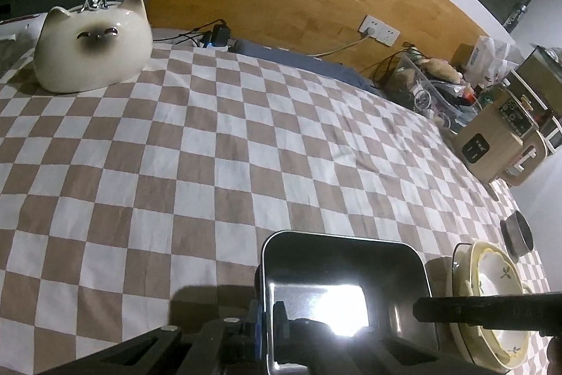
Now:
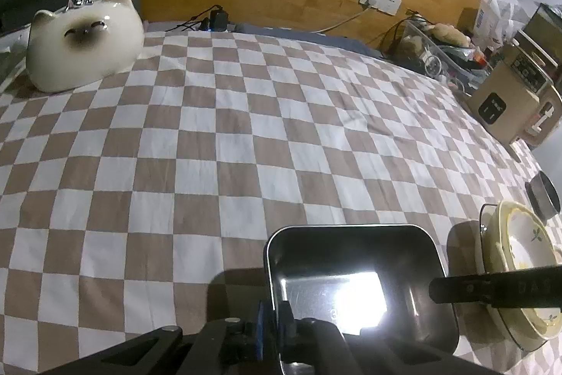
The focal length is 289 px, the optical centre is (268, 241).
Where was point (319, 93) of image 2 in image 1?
[314, 126]
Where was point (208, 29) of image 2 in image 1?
[209, 43]
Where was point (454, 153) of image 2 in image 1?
[434, 192]
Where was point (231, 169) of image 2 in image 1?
[228, 195]
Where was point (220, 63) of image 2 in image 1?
[222, 85]
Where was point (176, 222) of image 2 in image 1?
[174, 242]
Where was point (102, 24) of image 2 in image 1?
[115, 31]
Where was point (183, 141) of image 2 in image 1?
[184, 162]
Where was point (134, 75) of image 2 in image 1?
[139, 87]
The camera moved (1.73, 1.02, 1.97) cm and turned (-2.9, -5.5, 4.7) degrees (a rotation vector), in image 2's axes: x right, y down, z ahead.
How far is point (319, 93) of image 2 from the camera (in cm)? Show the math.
In image 1: (314, 126)
Lens distortion: too large to triangulate
Depth ≈ 35.5 cm
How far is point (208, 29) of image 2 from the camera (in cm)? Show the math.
In image 1: (209, 43)
Lens distortion: too large to triangulate
Depth ≈ 68.3 cm
